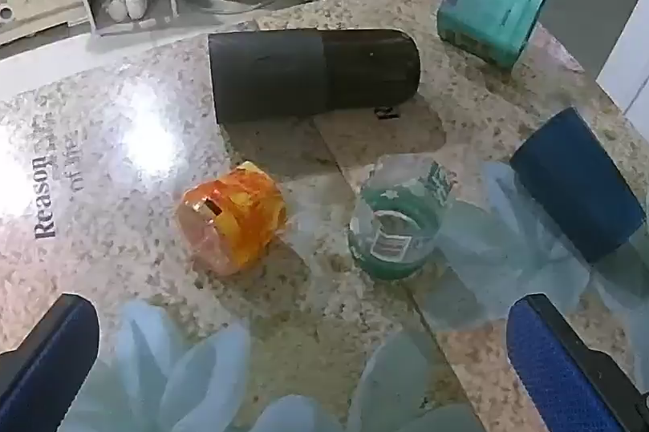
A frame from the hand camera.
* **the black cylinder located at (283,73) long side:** 7 inches
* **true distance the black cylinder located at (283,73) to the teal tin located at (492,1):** 9 inches
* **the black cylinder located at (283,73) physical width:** 3 inches
